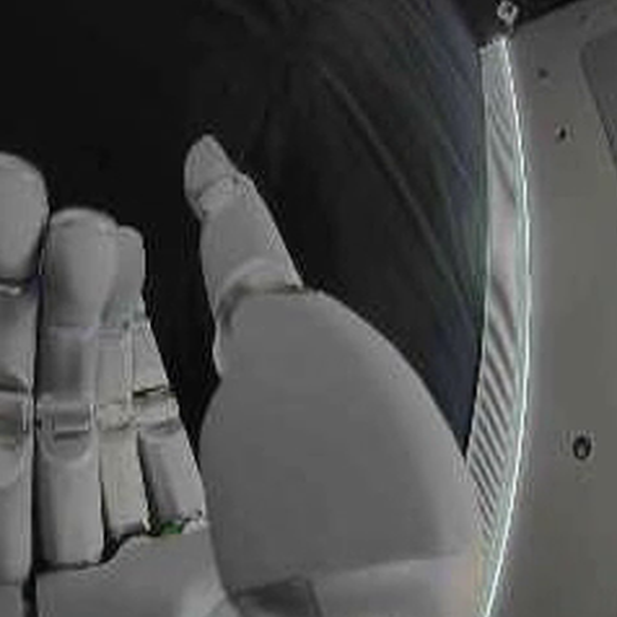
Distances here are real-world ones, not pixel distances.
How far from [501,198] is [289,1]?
1.73 m

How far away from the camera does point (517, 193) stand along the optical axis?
2.06m

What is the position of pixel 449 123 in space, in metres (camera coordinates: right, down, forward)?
(0.763, -0.754, 1.703)

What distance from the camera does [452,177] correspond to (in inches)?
63.72

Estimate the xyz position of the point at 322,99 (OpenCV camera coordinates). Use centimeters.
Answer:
(5.9, -47.7, 95.3)

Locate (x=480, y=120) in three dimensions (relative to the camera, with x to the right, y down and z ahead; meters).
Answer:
(1.237, -1.016, 2.222)

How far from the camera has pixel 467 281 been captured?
64.23 inches

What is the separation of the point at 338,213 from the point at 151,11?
1.995ft

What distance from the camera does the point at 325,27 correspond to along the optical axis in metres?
1.01

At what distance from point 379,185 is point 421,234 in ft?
0.91

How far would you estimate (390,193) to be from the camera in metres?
1.16

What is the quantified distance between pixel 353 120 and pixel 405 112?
0.41 meters

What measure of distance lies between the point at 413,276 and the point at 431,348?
234 millimetres

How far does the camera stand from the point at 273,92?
2.670 feet

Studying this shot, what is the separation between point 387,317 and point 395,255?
0.18 m

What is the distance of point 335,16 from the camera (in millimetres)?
1064

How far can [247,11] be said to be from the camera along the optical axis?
0.78 meters

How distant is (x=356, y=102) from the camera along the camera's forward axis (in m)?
1.08
